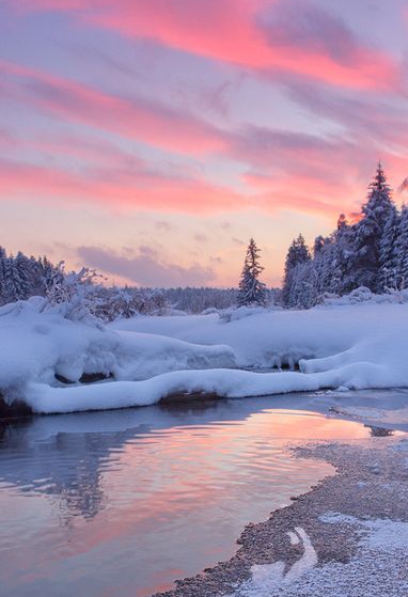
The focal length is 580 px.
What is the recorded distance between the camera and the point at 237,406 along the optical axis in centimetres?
1681

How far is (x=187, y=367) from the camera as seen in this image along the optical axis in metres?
21.8

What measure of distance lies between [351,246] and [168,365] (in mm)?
27688

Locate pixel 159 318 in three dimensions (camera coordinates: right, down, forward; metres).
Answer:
(-2.79, 1.29, 36.09)

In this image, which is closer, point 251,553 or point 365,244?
point 251,553

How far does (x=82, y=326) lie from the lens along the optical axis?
63.7ft

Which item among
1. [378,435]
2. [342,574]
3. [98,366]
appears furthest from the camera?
[98,366]

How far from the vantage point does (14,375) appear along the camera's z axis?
49.5ft

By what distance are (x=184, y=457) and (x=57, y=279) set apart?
11.4 meters

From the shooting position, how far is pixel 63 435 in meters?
12.4

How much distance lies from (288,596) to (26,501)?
420cm

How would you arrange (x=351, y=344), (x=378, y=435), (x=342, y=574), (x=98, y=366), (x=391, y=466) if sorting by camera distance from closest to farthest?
(x=342, y=574)
(x=391, y=466)
(x=378, y=435)
(x=98, y=366)
(x=351, y=344)

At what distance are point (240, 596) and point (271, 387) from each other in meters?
15.1

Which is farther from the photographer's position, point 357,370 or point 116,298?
point 116,298

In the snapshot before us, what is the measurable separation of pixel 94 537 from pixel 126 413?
31.8ft

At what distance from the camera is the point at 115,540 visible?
5840mm

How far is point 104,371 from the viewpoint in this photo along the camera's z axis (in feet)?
63.7

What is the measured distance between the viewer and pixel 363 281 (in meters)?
44.8

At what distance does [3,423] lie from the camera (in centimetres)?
1454

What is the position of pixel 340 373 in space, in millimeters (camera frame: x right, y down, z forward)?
(4953, 2733, 21028)

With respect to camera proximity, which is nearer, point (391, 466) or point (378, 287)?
point (391, 466)

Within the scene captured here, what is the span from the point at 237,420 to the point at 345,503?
24.4ft

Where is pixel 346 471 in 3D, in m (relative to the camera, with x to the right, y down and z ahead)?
(2.11, 2.56, 8.48)
